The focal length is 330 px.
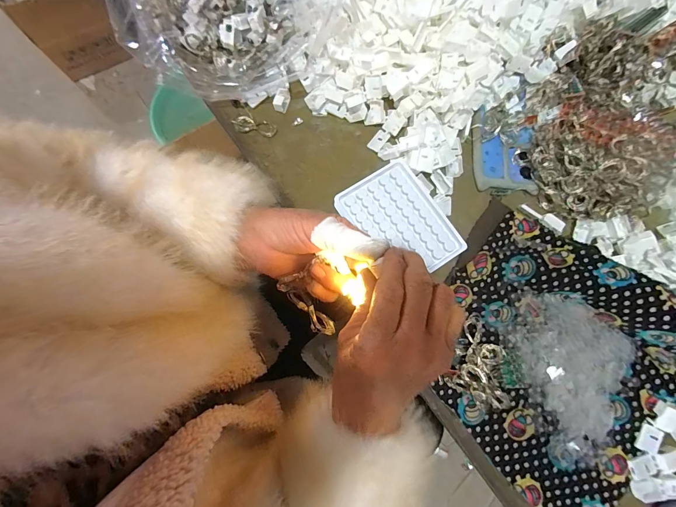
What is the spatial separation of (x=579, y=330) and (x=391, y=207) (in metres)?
0.247

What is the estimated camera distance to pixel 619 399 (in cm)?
35.4

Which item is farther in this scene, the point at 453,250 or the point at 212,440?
the point at 453,250

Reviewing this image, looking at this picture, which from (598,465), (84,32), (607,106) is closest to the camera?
(598,465)

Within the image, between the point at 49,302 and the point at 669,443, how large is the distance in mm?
552

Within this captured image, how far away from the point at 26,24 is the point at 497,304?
1.515 metres

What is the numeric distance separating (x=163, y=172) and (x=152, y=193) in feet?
0.092

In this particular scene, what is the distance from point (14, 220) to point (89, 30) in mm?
1354

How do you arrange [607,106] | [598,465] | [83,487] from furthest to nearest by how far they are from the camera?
[607,106] > [598,465] > [83,487]

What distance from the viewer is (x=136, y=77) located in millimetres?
1219

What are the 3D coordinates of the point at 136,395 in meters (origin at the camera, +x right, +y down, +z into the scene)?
(-0.114, 0.081, 0.187)

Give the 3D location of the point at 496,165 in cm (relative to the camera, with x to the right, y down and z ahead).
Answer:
(19.8, -11.1, 41.3)

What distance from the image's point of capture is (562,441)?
1.124 feet

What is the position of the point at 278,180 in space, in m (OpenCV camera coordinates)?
(-0.074, -0.090, 0.411)

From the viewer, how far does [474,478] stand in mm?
951

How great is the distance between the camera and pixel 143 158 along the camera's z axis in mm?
300

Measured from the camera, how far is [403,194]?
382 millimetres

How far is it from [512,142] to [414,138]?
13.3cm

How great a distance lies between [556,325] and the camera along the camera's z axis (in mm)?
367

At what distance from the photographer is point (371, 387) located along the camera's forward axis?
223mm

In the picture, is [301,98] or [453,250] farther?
[301,98]

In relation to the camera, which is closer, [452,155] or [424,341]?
[424,341]

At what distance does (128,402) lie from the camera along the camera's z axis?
182 millimetres
